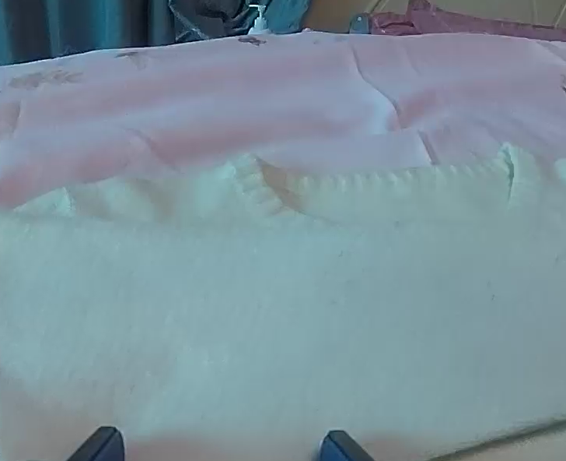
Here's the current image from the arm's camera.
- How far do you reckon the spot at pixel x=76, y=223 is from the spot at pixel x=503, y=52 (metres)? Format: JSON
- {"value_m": 0.441}
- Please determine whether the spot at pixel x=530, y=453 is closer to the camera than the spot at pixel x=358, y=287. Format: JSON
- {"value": true}
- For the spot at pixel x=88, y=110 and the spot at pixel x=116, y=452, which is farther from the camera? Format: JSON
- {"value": "spot at pixel x=88, y=110"}
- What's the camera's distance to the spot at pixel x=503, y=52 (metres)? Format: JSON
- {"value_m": 0.512}
